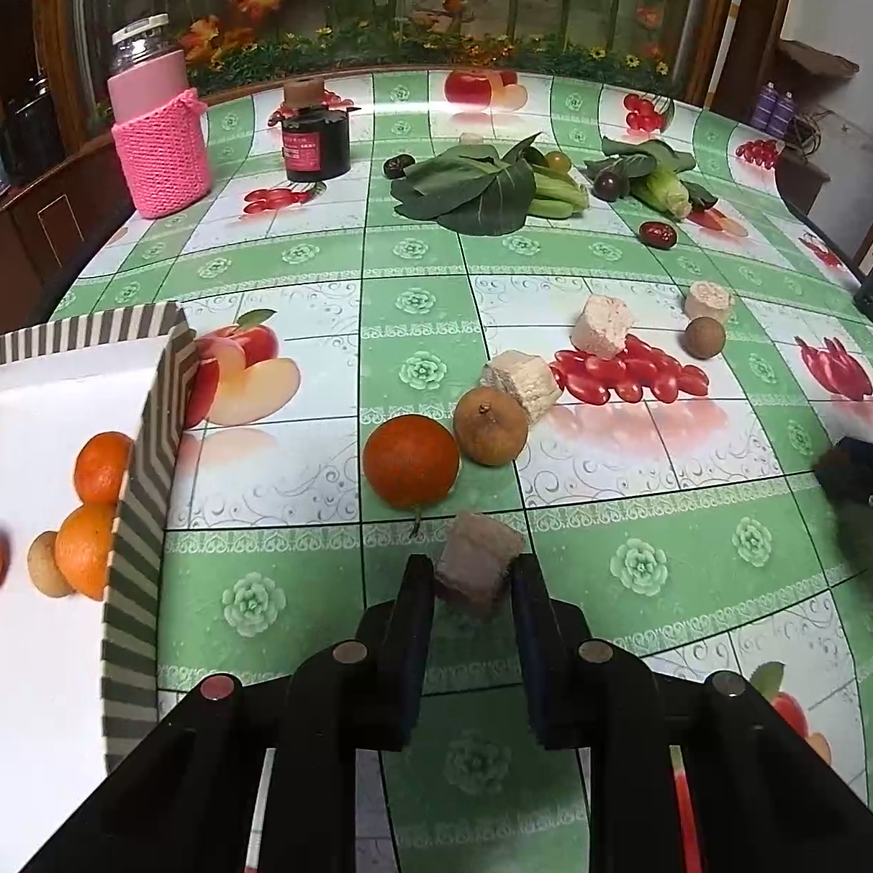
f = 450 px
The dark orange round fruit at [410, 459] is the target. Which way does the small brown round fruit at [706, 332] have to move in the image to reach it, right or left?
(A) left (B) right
A
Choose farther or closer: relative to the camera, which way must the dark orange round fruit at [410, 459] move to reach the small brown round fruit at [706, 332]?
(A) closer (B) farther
B
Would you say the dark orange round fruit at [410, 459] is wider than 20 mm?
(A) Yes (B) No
A
